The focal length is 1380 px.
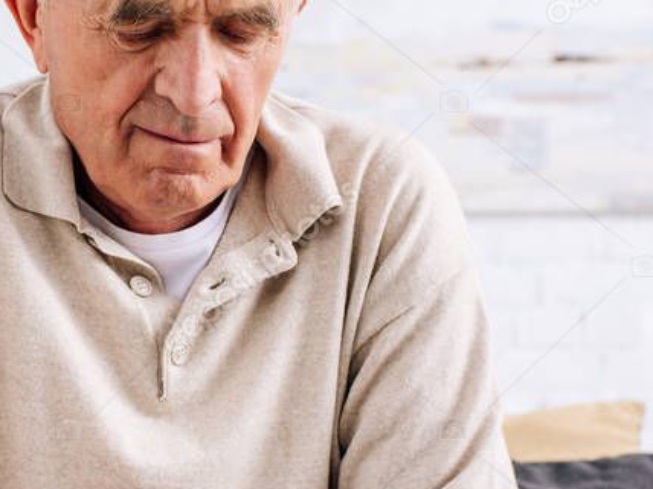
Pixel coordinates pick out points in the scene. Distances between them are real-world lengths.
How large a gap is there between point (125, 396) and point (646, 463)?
73 centimetres

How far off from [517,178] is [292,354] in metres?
1.18

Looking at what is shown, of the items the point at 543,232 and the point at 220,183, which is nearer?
the point at 220,183

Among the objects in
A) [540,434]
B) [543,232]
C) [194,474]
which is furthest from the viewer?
[543,232]

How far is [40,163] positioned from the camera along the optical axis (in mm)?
1252

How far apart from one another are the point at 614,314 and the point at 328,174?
1177 millimetres

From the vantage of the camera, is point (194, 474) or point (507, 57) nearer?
point (194, 474)

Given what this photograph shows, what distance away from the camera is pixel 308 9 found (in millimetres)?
2333

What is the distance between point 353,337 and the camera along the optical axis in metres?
1.26

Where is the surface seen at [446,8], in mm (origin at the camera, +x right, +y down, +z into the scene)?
(196, -392, 2368)

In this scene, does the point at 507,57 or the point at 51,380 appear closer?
the point at 51,380

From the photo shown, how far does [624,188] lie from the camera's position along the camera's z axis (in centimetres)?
236

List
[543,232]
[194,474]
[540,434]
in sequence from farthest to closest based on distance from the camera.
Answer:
[543,232] > [540,434] > [194,474]

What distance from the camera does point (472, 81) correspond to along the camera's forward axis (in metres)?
2.35

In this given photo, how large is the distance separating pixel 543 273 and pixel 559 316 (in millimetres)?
75

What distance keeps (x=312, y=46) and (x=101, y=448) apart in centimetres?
129

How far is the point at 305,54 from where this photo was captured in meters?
2.34

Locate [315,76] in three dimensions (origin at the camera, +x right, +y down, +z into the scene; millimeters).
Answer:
(-21, -278, 2330)

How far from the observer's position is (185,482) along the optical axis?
3.83ft

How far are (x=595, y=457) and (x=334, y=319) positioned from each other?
66 centimetres

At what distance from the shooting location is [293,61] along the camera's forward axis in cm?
233

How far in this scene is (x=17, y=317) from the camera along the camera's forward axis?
1.20 metres

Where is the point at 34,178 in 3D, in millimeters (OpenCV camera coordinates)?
(-266, -61, 1246)
